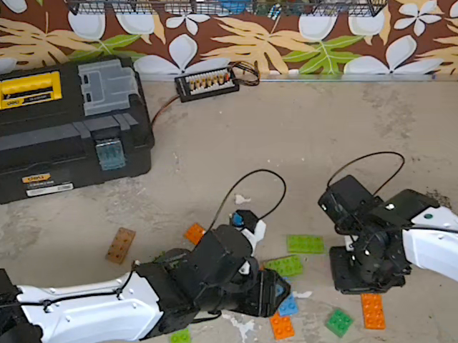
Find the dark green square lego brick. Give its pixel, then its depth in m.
(338, 322), 0.863 m
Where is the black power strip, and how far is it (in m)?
(222, 81), 1.207 m
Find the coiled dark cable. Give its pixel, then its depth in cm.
(230, 66), 123.8 cm
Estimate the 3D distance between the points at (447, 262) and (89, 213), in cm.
65.7
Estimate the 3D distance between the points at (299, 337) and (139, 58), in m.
0.708
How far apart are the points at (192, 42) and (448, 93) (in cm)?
61.2
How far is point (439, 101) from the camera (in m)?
1.227
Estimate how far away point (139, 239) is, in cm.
98.3
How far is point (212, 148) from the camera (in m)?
1.121
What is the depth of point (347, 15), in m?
1.140
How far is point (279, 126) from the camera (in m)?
1.151
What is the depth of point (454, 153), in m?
1.105
